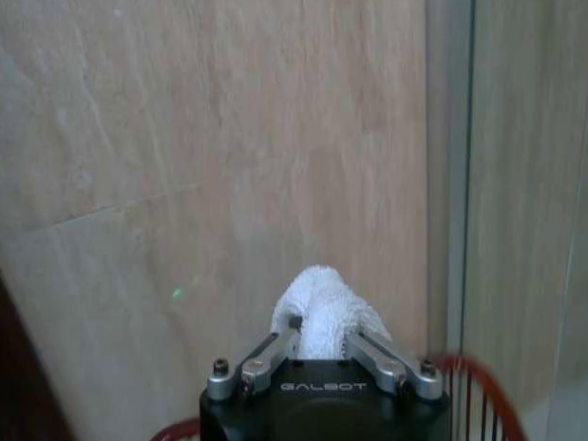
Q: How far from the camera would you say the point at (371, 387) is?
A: 0.130 m
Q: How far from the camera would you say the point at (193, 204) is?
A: 0.339 m
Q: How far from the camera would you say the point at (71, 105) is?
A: 0.293 m
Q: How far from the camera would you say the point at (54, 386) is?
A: 0.358 m
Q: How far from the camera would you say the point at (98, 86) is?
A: 0.294 m
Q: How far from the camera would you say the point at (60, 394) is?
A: 0.362 m
